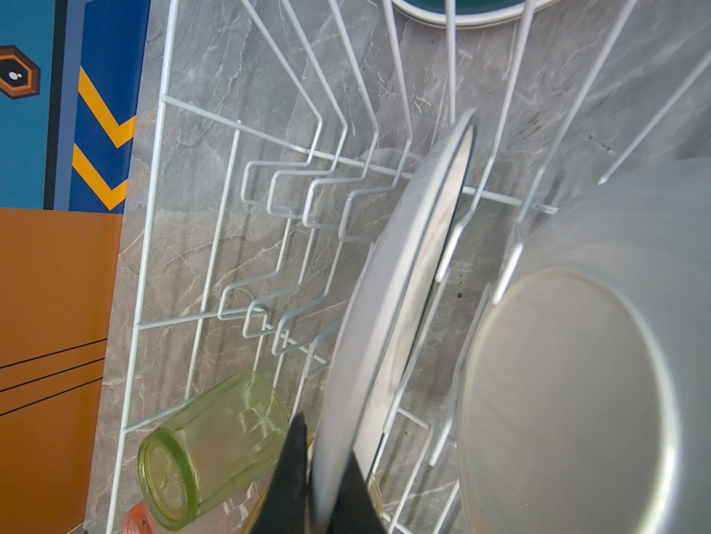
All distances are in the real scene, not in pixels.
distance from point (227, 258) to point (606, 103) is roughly 31cm
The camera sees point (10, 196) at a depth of 29cm.
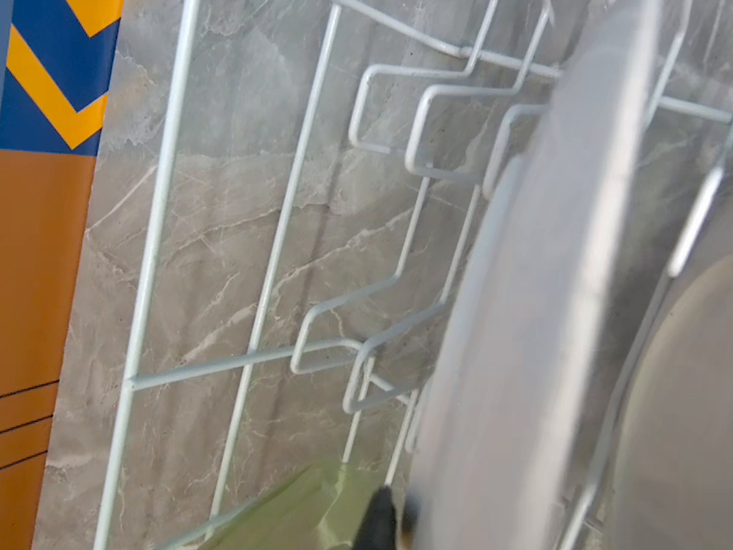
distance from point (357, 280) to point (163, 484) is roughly 23cm
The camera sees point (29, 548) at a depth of 56cm.
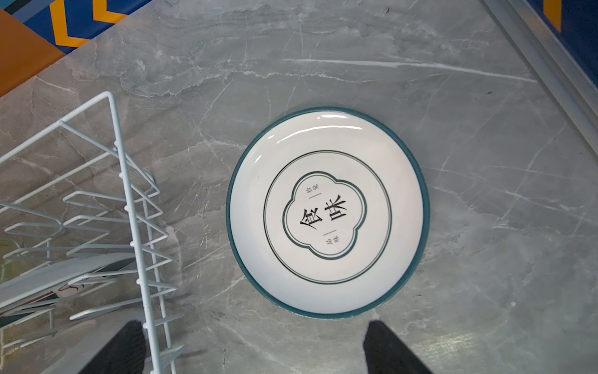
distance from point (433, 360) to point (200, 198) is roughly 25cm
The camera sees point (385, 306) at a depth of 25cm.
